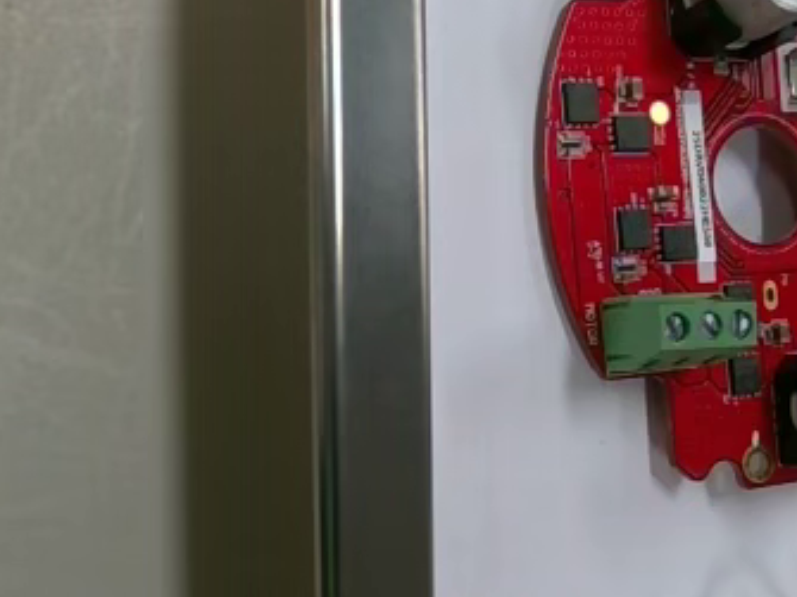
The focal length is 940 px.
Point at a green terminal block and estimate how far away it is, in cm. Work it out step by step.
Position in the image: (653, 331)
Opposite edges: (602, 336), (757, 330)
Apparent size = sqrt((757 - 602)**2 + (336 - 330)**2) = 155 px
Actual size ~ 2.1 cm
Distance = focal length * actual size / apparent size = 940 * 2.1 / 155 = 12.7 cm
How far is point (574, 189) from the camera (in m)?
0.133
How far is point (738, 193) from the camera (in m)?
0.145
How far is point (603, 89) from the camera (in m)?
0.134
